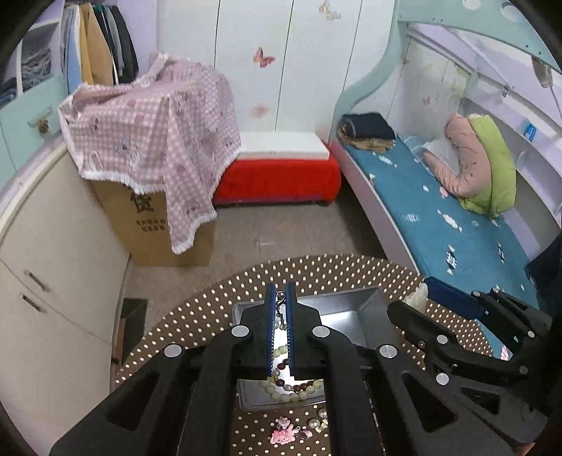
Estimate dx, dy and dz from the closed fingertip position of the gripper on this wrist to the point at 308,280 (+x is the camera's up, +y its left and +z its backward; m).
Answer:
(-0.024, -0.035, -0.147)

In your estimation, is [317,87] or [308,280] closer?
[308,280]

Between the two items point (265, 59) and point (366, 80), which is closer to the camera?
point (265, 59)

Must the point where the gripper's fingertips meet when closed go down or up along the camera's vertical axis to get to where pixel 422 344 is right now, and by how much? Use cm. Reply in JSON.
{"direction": "down", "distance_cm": 2.9}

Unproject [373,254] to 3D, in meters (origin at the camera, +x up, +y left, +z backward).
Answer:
(-0.114, -0.556, -1.235)

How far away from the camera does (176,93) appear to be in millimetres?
493

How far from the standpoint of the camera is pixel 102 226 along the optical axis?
0.715 metres

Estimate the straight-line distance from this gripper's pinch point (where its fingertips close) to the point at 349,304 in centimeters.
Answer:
12.7

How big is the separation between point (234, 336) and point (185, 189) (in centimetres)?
67.5

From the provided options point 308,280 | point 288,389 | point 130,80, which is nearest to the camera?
point 288,389

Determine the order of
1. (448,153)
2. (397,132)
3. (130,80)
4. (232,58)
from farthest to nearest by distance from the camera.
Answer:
(397,132)
(448,153)
(232,58)
(130,80)

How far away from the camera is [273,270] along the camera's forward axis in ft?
0.927

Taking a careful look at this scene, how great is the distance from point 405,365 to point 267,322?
57mm

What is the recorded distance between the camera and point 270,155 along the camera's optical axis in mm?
1145

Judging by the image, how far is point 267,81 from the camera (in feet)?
3.517

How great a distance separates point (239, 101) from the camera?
114.2 cm

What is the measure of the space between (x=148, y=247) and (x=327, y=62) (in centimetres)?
146.4

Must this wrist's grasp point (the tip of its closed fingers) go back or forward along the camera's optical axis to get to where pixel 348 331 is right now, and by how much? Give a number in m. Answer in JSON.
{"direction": "forward", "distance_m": 0.101}

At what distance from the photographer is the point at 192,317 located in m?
0.229

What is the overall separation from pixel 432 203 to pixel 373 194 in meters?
0.348

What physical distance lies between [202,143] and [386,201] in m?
0.831

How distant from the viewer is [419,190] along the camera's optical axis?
993mm

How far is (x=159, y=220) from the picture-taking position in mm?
817

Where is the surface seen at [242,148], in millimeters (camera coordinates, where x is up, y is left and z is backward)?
(485, 220, -1131)

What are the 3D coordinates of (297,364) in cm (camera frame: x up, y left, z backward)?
(-4.4, -0.5, -6.4)

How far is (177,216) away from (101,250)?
467mm
